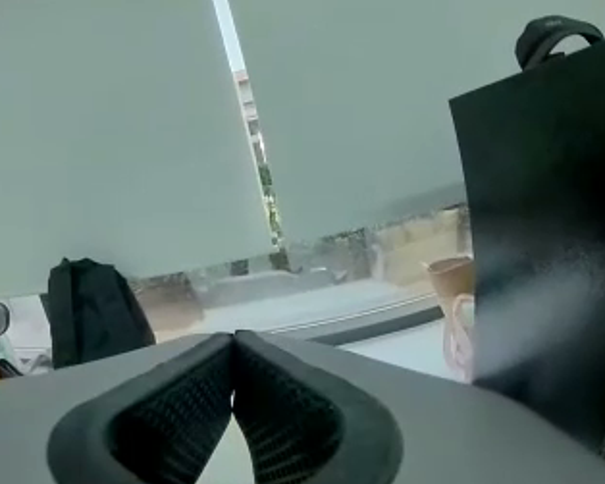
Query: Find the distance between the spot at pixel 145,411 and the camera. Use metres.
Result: 0.06
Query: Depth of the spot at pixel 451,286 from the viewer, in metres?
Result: 0.79
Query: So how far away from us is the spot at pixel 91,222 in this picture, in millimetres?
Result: 735
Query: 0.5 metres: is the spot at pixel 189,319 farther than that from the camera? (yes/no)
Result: Yes
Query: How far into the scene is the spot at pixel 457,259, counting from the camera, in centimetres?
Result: 80
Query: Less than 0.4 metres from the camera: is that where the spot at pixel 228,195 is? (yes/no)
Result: No
